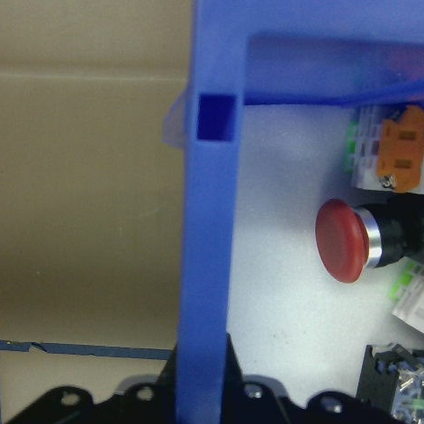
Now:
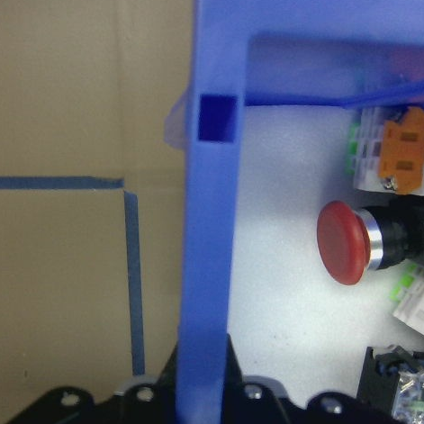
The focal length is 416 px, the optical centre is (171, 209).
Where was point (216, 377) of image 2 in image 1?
moved
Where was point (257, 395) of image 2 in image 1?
on the gripper
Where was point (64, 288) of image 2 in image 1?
out of view
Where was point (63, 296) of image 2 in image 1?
out of view
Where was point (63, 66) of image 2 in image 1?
out of view
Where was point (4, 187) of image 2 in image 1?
out of view
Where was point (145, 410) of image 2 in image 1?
on the gripper
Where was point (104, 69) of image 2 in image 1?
out of view
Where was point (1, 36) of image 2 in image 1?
out of view
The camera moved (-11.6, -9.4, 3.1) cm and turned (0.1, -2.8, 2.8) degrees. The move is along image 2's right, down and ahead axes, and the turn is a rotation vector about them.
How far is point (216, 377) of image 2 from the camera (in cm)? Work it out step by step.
In image 1: it moved, so can't triangulate
Estimated depth ≈ 10.6 cm
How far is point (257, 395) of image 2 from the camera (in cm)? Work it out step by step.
In image 1: it moves with the camera, so can't triangulate
Estimated depth ≈ 11.3 cm
